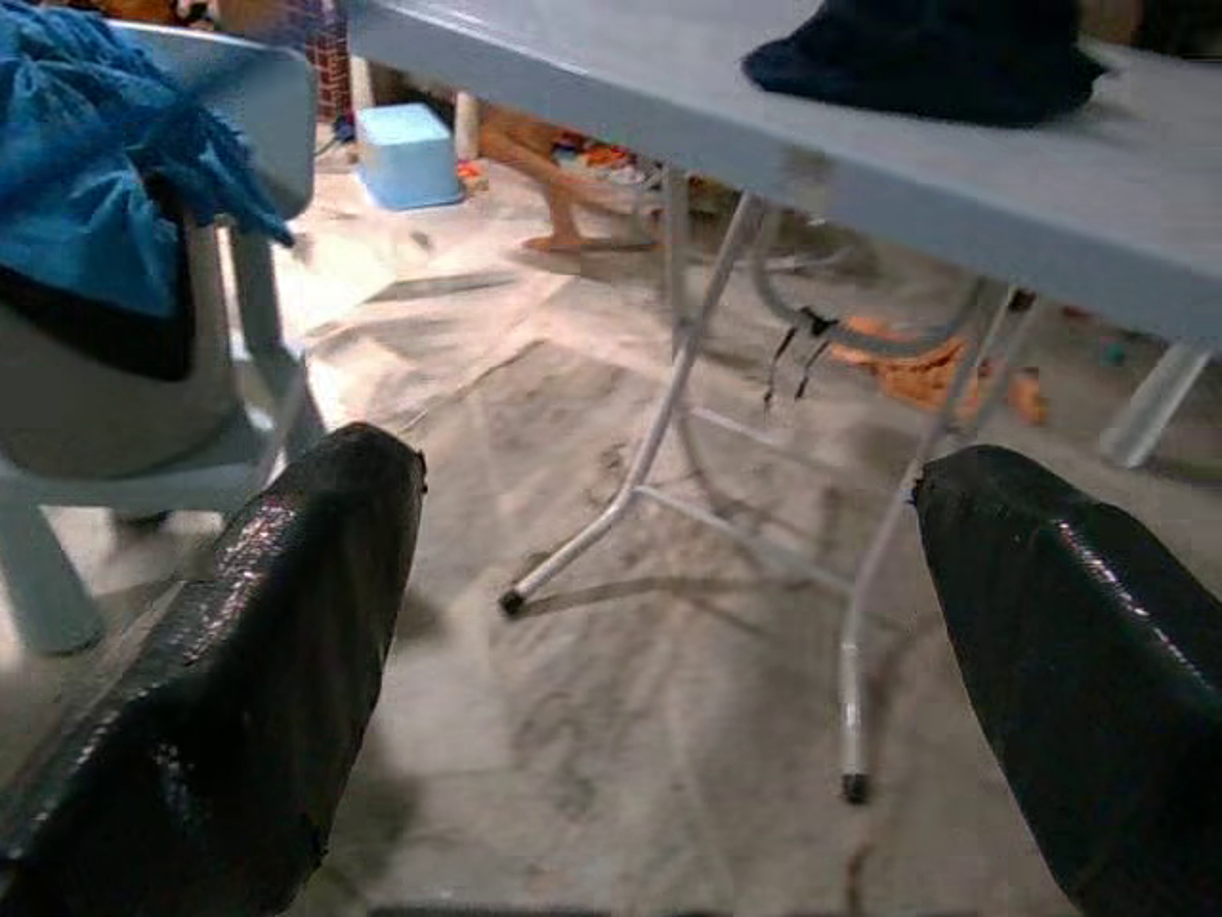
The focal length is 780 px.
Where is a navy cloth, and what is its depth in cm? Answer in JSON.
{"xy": [961, 65], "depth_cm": 53.5}
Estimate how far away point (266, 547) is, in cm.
6.7
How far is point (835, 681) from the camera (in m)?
1.02
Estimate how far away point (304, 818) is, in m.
0.07
